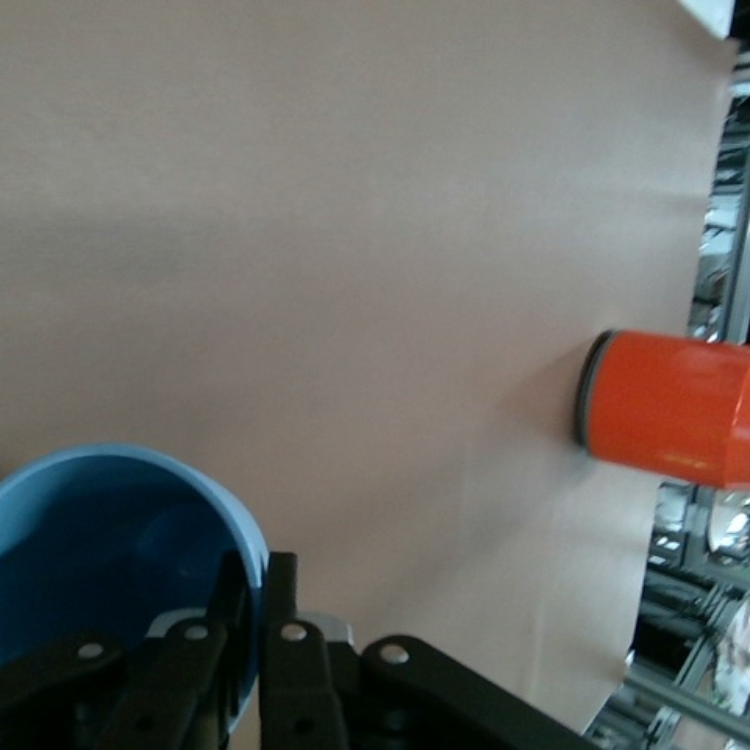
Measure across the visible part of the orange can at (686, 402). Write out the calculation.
True span ~ 16.4 cm
Edges: (677, 476), (694, 340)
Span in the image = sqrt((694 - 677)**2 + (476 - 340)**2) = 137 px
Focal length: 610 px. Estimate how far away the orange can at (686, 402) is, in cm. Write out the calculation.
Depth = focal length * true span / span in the image = 610 * 16.4 / 137 = 73.0 cm
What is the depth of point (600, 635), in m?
1.07
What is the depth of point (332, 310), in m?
0.41
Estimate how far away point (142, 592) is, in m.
0.23
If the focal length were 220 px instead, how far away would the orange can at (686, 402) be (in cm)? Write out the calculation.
Depth = focal length * true span / span in the image = 220 * 16.4 / 137 = 26.3 cm
